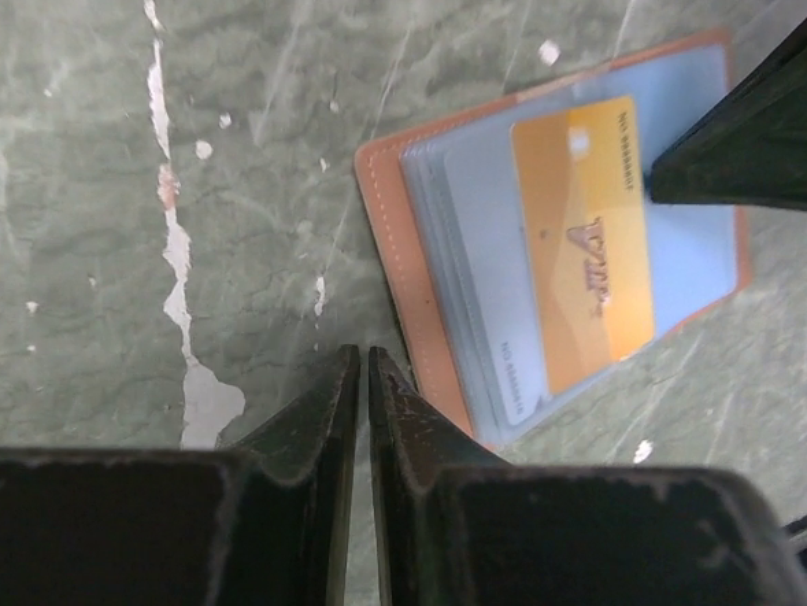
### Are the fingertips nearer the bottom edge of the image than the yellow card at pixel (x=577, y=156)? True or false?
true

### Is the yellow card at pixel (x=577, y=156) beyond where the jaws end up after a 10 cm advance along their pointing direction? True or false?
false

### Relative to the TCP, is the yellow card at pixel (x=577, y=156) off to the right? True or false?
true

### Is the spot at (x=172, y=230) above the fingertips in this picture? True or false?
true

